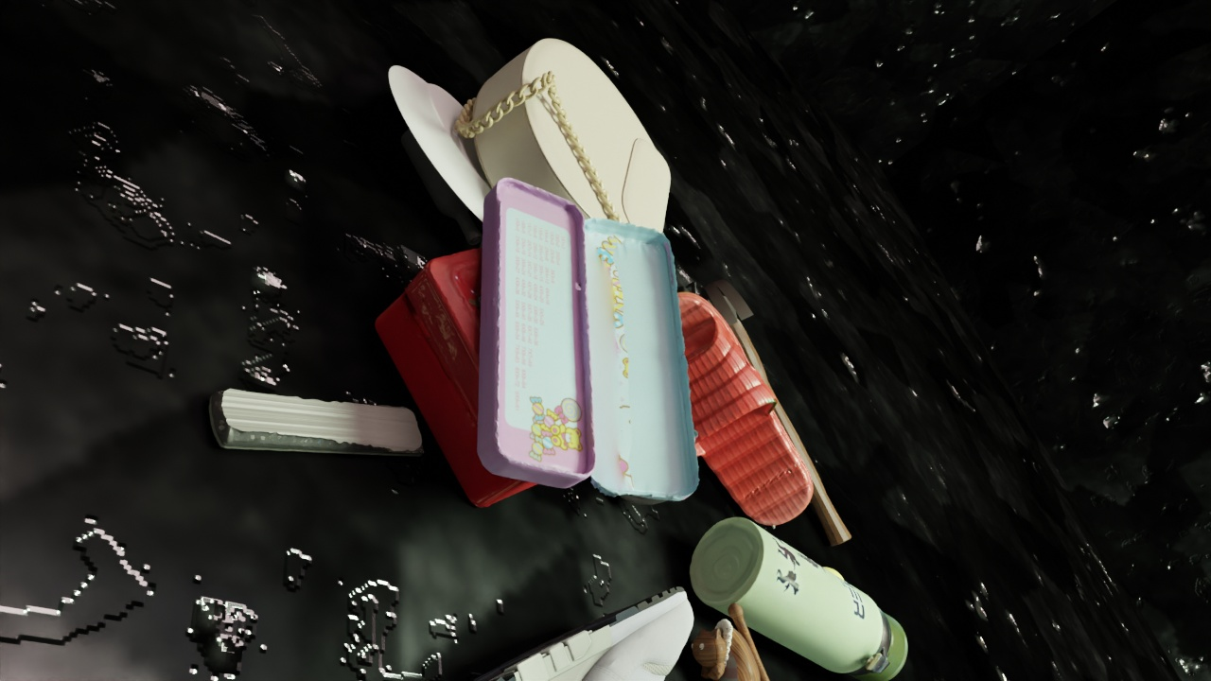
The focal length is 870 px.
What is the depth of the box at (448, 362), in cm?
60.8
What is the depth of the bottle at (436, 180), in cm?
73.7
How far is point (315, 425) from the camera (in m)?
0.494
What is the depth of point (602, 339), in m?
0.554
